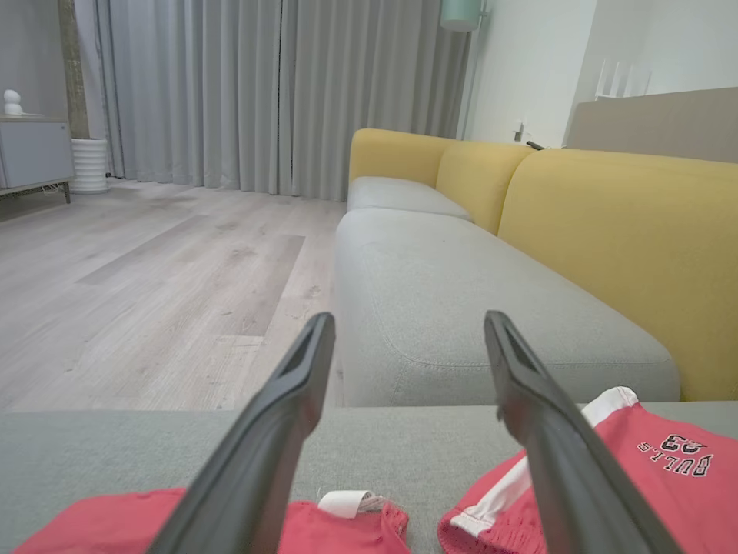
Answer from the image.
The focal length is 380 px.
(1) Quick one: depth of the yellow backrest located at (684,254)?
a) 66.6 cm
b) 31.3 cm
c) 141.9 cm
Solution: a) 66.6 cm
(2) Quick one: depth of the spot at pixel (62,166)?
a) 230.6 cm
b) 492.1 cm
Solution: a) 230.6 cm
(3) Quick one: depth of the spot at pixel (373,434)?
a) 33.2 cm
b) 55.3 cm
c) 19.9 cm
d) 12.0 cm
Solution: a) 33.2 cm
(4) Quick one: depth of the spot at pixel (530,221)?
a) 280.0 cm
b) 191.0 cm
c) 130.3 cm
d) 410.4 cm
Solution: c) 130.3 cm
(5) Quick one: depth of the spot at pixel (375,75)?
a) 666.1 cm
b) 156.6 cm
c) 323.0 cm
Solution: c) 323.0 cm
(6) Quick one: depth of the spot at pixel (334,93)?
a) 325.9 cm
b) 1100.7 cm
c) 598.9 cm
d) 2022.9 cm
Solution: a) 325.9 cm
